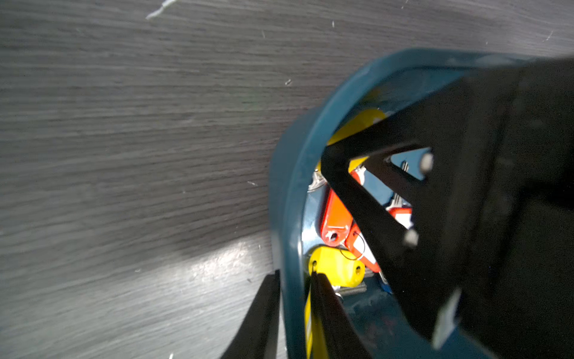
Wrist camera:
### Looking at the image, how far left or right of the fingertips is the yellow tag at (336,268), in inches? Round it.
1 in right.

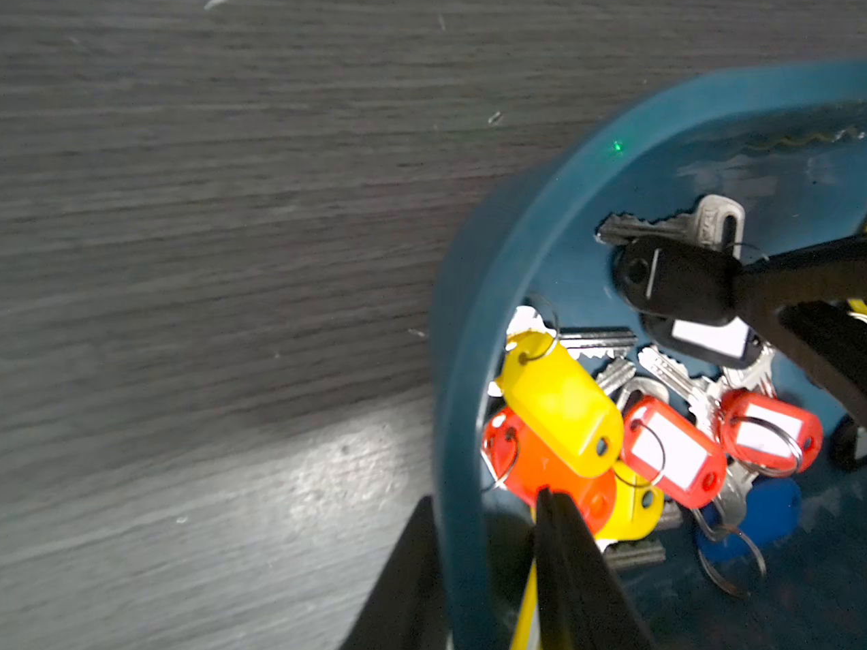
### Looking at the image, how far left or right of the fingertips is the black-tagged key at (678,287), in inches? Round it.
2 in right.

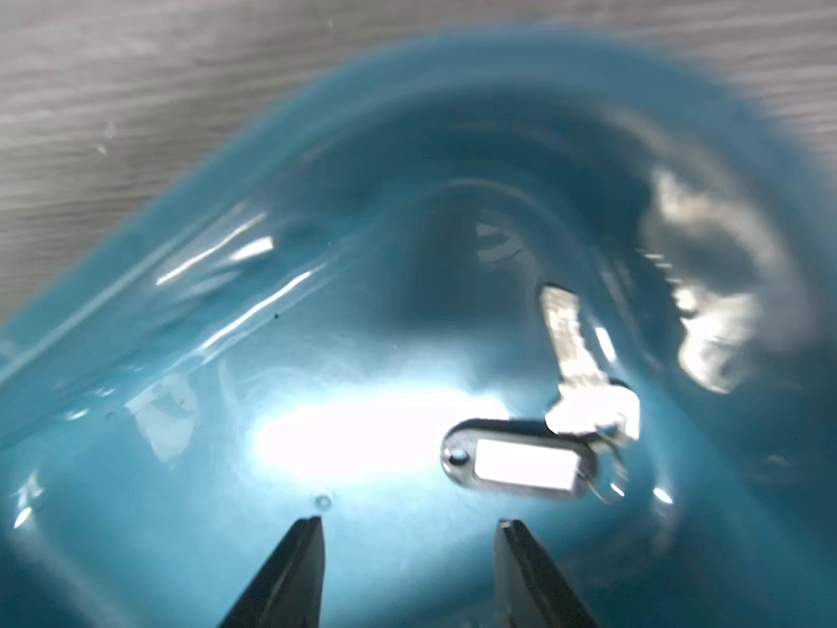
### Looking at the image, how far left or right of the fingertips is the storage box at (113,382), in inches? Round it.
4 in left.

